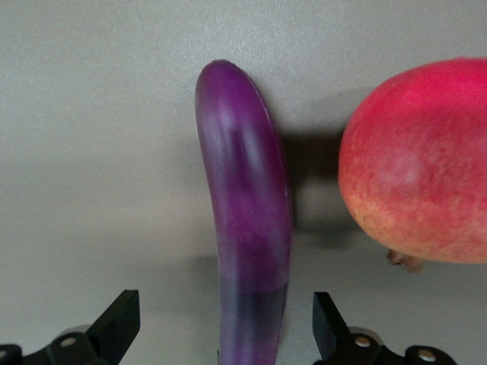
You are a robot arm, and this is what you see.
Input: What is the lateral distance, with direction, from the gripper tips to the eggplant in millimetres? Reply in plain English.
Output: Around 12 millimetres to the right.
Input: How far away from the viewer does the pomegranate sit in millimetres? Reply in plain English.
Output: The camera is 94 millimetres from the pomegranate.
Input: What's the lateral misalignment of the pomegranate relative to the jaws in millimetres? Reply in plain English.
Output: That's 67 millimetres to the right.
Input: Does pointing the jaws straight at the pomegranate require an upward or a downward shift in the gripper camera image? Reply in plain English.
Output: Nudge it up.
